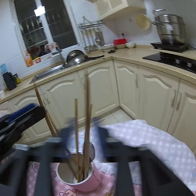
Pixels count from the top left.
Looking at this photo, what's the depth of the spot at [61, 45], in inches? 56.1 inches.
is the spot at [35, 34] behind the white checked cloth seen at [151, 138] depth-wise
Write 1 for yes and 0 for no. 1
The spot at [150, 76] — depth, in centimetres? 73.5 centimetres.
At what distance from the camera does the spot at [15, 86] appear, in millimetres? 1041 millimetres.
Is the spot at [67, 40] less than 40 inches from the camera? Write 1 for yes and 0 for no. 0
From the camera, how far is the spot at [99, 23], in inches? 54.9 inches.
